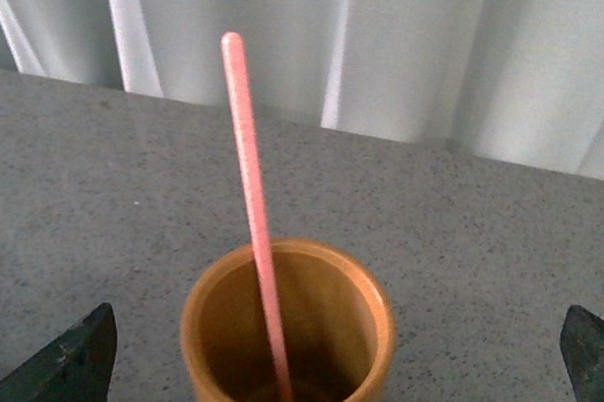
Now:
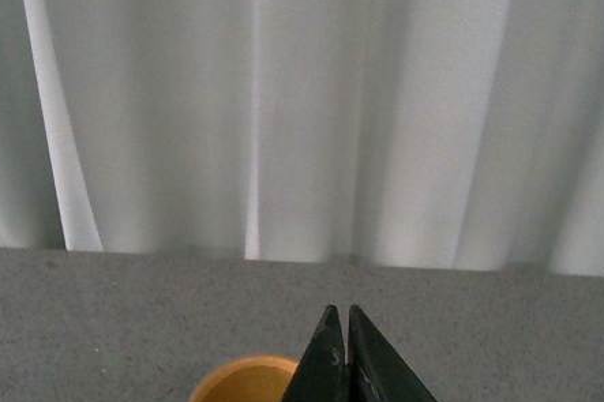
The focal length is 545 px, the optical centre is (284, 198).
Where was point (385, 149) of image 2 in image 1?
[520, 3]
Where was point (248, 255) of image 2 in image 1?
[325, 122]
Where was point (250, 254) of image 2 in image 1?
[326, 121]
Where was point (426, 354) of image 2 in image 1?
[522, 272]
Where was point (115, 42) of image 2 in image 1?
out of view
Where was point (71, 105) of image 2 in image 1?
out of view
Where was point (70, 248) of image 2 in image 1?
[128, 90]
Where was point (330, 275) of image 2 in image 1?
[419, 160]
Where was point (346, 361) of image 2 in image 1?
on the gripper
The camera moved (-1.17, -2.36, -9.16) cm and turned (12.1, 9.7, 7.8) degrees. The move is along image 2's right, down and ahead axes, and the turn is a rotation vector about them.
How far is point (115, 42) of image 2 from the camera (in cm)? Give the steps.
Same point in image 1: out of view, so can't triangulate
Depth ≈ 47.2 cm
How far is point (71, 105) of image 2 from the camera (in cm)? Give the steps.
Same point in image 1: out of view, so can't triangulate
Depth ≈ 49.1 cm
